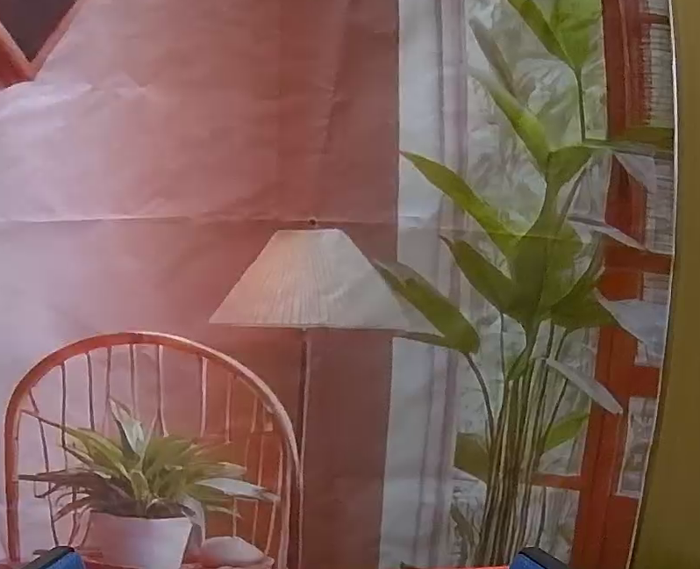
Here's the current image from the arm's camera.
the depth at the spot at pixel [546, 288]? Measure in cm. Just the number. 82.8
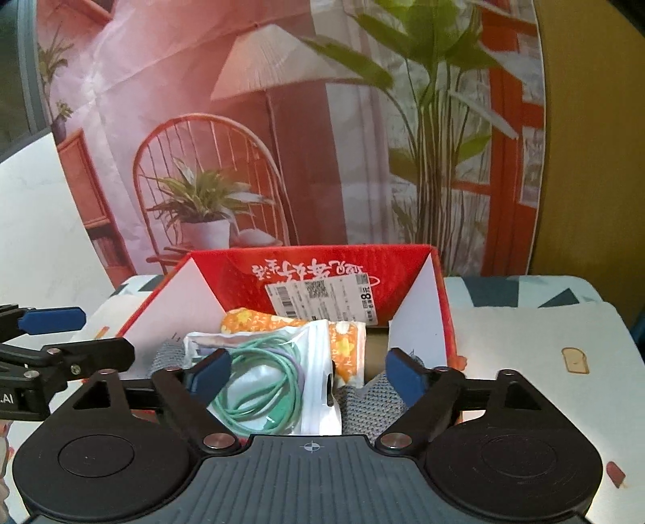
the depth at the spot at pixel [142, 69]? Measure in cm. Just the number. 46.3
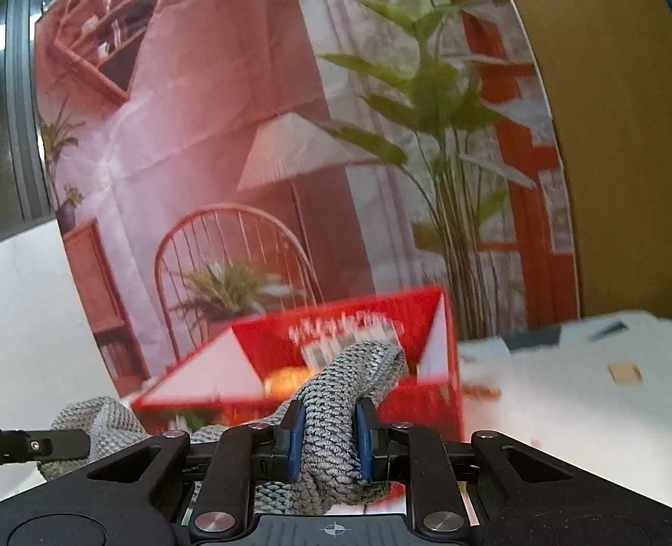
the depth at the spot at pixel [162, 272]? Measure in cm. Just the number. 87.4
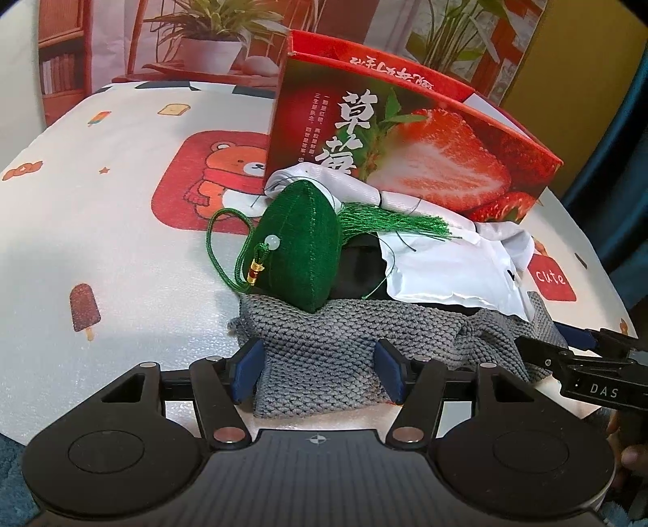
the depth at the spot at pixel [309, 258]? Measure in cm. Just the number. 15.8
